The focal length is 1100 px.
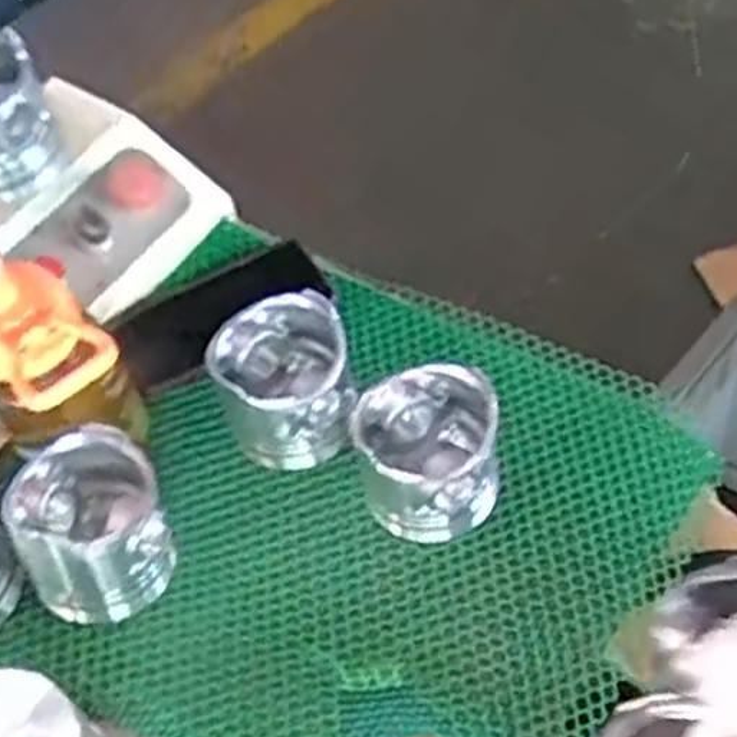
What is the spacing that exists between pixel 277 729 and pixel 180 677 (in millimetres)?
73

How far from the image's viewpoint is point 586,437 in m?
0.755

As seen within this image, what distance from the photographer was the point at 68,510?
70.6cm

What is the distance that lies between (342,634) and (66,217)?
0.380 m

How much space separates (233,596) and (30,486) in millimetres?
143

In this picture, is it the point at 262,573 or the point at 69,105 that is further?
the point at 69,105

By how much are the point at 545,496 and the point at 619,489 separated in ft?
0.167

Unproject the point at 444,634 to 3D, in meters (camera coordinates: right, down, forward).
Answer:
(0.048, 0.168, 0.678)

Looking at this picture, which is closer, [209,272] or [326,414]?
[326,414]

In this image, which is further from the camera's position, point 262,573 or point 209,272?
point 209,272

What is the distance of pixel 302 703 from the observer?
2.124 feet

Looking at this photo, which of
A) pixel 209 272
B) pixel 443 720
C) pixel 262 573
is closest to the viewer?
pixel 443 720

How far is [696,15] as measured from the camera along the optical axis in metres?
2.193

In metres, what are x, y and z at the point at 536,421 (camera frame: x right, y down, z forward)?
(0.118, 0.039, 0.770)

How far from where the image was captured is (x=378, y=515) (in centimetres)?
72.9

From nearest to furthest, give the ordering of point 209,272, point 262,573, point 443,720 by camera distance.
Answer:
point 443,720 → point 262,573 → point 209,272

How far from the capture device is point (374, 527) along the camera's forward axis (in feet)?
2.392

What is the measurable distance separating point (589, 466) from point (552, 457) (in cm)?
2.6

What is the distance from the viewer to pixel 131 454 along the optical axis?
69.8cm

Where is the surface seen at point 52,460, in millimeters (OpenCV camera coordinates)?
(-198, 60, 705)

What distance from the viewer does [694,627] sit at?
57.1cm

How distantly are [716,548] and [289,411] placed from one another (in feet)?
1.010

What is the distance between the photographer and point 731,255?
181.8cm
